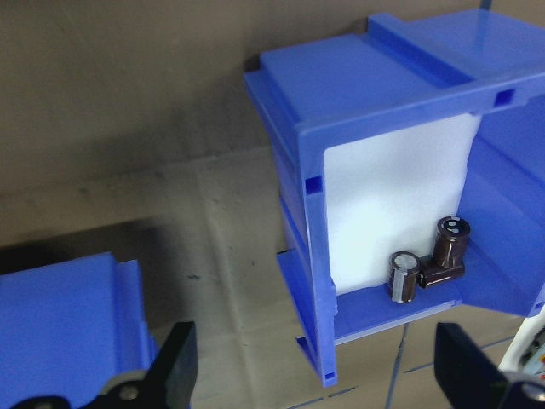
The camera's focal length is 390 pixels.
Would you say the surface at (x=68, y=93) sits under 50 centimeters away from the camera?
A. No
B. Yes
B

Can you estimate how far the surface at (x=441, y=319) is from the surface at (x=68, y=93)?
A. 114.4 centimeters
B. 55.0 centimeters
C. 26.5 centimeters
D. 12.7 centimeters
B

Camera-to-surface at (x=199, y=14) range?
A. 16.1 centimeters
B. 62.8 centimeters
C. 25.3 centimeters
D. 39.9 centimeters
C

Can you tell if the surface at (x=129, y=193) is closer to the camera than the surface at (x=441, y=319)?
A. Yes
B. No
A

